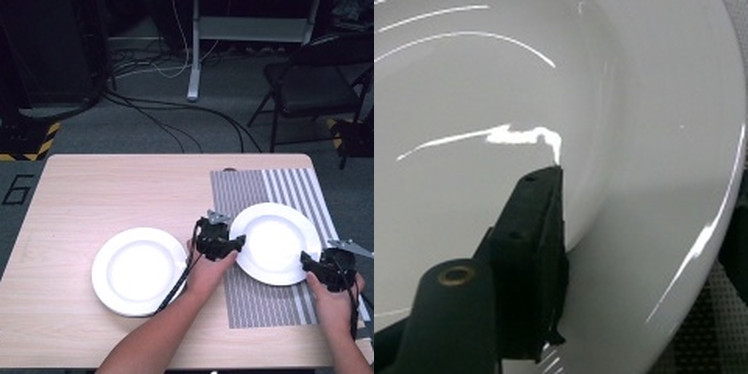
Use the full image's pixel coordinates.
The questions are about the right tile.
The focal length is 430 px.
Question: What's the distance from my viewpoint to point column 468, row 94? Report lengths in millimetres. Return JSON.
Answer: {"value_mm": 168}

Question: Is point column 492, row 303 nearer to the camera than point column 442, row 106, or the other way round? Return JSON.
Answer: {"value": "point column 492, row 303"}

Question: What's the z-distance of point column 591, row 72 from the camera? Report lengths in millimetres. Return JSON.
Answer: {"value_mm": 135}

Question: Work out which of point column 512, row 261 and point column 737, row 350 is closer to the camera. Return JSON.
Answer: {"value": "point column 512, row 261"}

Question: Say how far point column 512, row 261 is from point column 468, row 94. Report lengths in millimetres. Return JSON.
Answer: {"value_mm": 112}

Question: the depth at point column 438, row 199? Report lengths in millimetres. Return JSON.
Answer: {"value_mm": 145}

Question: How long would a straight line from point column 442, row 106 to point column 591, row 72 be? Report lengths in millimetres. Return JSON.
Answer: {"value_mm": 65}

